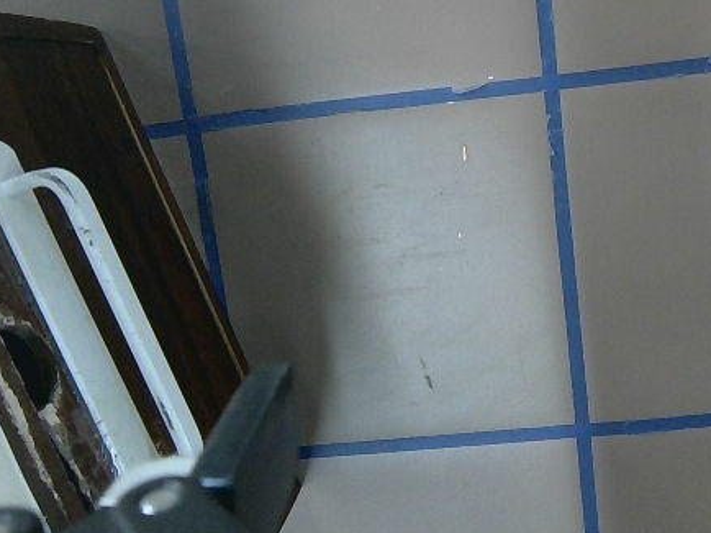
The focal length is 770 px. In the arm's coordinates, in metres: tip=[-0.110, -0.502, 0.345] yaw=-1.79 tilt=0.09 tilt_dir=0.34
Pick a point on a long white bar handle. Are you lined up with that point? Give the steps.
Long white bar handle: pixel (9, 187)
Going straight down, the gripper lands at: (523, 184)
Gap right in the image ≈ -0.230 m
Gap up in the image ≈ 0.020 m
Image right, in the arm's axes = (cos(yaw), sin(yaw)) = (cos(-1.79), sin(-1.79)) = (-0.217, -0.976)
Image up, in the arm's axes = (-sin(yaw), cos(yaw)) = (0.976, -0.217)
Move = gap right × image right + gap up × image up = -0.230 × (-0.217, -0.976) + 0.020 × (0.976, -0.217) = (0.069, 0.220) m
Target = tip + move = (-0.110, -0.502) + (0.069, 0.220) = (-0.041, -0.282) m
Length of the move = √(0.069² + 0.220²) = 0.231 m
Lined up (within 0.02 m)? 0.231 ≥ 0.02, so no
